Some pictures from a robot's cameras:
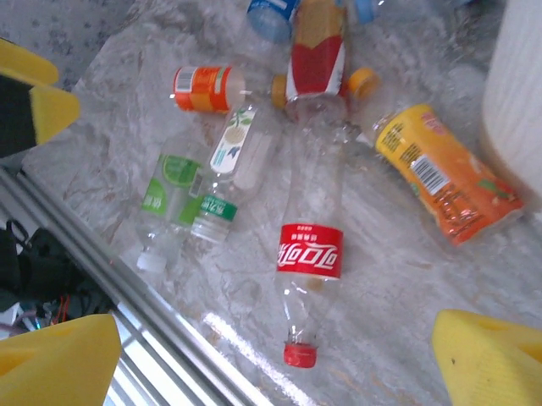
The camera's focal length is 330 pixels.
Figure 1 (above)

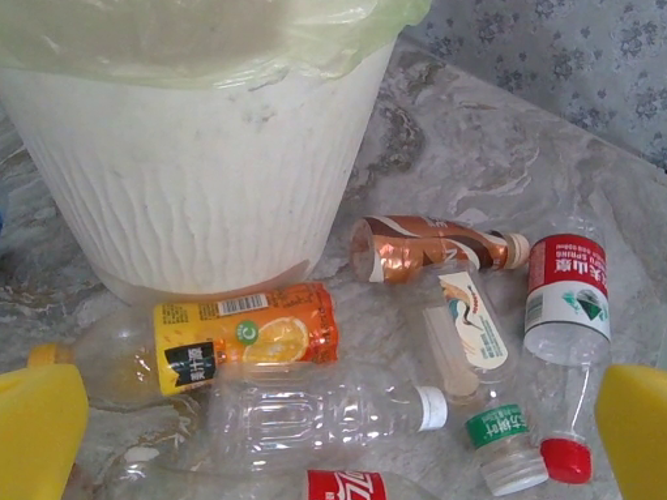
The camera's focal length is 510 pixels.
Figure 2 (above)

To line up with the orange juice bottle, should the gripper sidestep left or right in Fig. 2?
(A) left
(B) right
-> A
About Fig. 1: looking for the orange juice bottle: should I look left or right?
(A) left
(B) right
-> B
